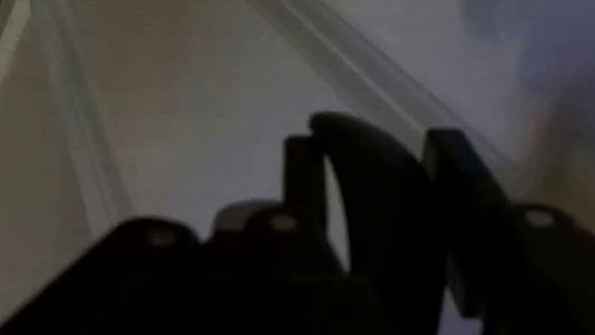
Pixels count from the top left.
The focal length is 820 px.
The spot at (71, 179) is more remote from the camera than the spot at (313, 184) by 0.435 metres.
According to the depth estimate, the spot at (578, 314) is 0.103 metres from the camera.
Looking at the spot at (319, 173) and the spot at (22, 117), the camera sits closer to the spot at (319, 173).
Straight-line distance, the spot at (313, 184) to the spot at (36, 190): 0.547 metres.
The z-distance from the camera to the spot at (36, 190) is 0.652 metres.
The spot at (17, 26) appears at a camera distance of 0.848 metres.
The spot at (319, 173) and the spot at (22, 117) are 0.648 metres apart.
